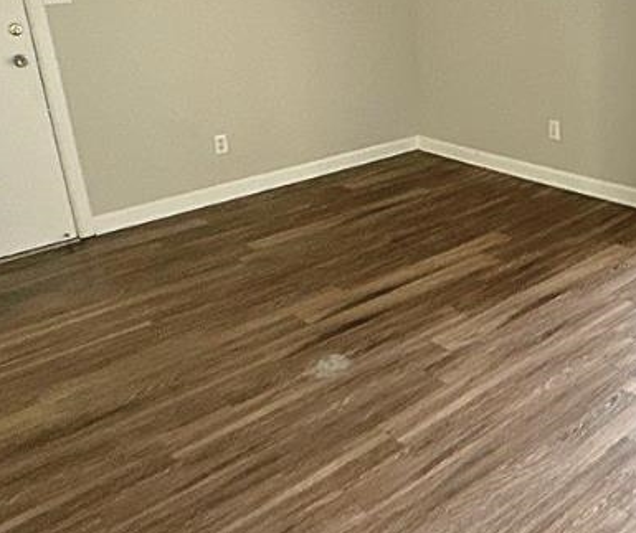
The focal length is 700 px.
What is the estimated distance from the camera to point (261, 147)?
470 centimetres

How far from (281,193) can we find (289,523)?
290 cm

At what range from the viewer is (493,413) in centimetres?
225

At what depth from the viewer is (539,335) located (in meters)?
2.60

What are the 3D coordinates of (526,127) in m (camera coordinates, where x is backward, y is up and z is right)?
(-4.18, 0.87, 1.31)

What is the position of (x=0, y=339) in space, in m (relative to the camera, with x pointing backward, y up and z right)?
(-3.37, -0.26, -1.23)

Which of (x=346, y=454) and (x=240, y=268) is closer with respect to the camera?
(x=346, y=454)

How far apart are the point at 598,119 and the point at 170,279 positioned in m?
2.39

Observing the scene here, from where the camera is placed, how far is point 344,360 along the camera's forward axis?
2.70m

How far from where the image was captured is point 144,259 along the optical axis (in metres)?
3.94

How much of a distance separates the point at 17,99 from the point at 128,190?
74cm

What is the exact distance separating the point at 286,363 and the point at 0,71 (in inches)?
91.7

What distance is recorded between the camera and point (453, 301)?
2.97 m

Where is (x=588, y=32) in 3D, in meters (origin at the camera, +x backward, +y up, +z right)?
(-3.52, 1.30, 1.49)

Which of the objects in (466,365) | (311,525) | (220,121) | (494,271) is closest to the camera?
(311,525)

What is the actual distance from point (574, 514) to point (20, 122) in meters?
3.42

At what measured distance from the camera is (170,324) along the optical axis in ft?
10.6

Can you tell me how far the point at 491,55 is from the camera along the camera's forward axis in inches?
167

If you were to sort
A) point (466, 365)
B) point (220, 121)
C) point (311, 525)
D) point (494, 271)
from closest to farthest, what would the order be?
point (311, 525) → point (466, 365) → point (494, 271) → point (220, 121)

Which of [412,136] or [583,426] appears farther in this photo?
[412,136]

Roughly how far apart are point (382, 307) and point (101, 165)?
2084 mm

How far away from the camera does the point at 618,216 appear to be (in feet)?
11.6
